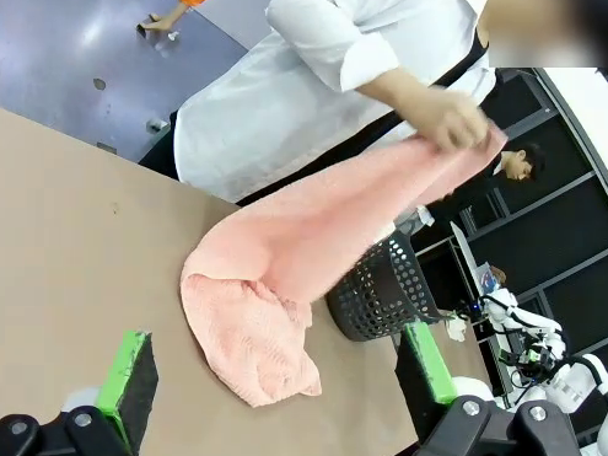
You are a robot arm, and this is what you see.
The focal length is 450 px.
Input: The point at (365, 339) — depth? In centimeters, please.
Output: around 107.2 centimeters
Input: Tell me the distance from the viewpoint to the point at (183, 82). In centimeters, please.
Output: around 270.8 centimeters
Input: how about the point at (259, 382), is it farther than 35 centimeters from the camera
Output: yes
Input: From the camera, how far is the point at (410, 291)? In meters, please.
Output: around 1.152 meters
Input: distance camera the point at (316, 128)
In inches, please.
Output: around 31.1 inches
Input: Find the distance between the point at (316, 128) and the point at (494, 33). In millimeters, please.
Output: around 382 millimeters
